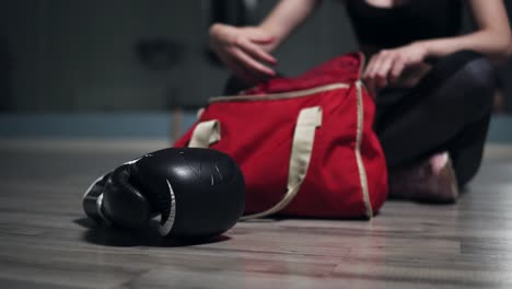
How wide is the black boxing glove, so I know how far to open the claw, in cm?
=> 14
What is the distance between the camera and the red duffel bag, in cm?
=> 189
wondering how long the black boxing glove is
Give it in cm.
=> 26
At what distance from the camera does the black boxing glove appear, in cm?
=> 160
